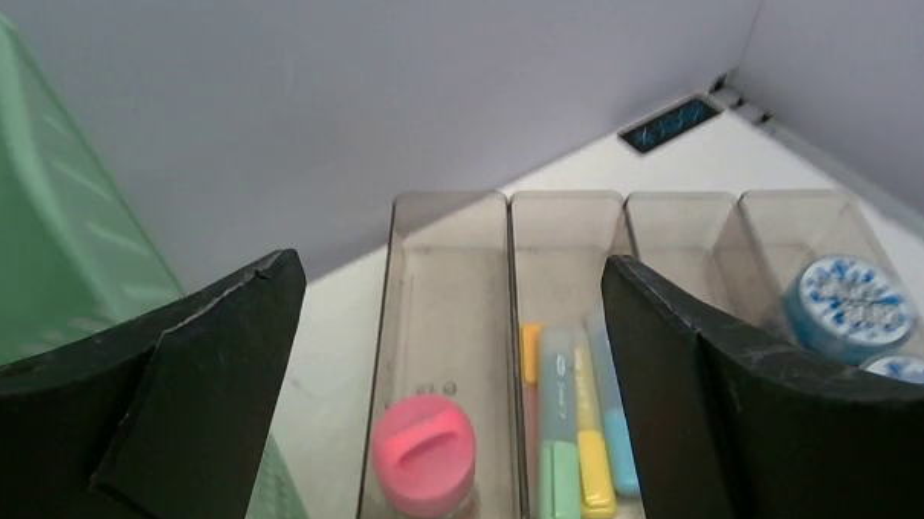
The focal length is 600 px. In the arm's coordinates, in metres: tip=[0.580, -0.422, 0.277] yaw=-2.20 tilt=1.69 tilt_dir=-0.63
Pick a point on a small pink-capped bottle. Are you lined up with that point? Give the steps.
Small pink-capped bottle: pixel (423, 441)
Where the gripper would land if lowered straight down: (456, 459)
Error right in the image ≈ -0.013 m
Error up in the image ≈ 0.004 m
Image right, in the arm's axes = (cos(yaw), sin(yaw)) = (cos(-2.20), sin(-2.20)) = (-0.589, -0.808)
Image up, in the arm's axes = (-sin(yaw), cos(yaw)) = (0.808, -0.589)
Move = error right * image right + error up * image up = -0.013 * (-0.589, -0.808) + 0.004 * (0.808, -0.589) = (0.011, 0.008) m
Goal = tip + move = (0.580, -0.422) + (0.011, 0.008) = (0.591, -0.414) m
Distance to move = sqrt(0.011^2 + 0.008^2) = 0.014 m
Lined up (within 0.02 m)? 0.014 < 0.02, so yes
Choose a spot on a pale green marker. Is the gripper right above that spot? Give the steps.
Pale green marker: pixel (559, 507)
Where the gripper would land if lowered straight down: (456, 459)
Error right in the image ≈ 0.050 m
Error up in the image ≈ 0.013 m (measured in the arm's xy plane; from this camera angle, the point appears below the landing spot)
Image right, in the arm's axes = (cos(yaw), sin(yaw)) = (cos(-2.20), sin(-2.20)) = (-0.589, -0.808)
Image up, in the arm's axes = (-sin(yaw), cos(yaw)) = (0.808, -0.589)
Move = error right * image right + error up * image up = 0.050 * (-0.589, -0.808) + 0.013 * (0.808, -0.589) = (-0.019, -0.048) m
Goal = tip + move = (0.580, -0.422) + (-0.019, -0.048) = (0.561, -0.470) m
Distance to move = sqrt((-0.019)^2 + (-0.048)^2) = 0.052 m
Lined up (within 0.02 m)? 0.052 >= 0.02, so no
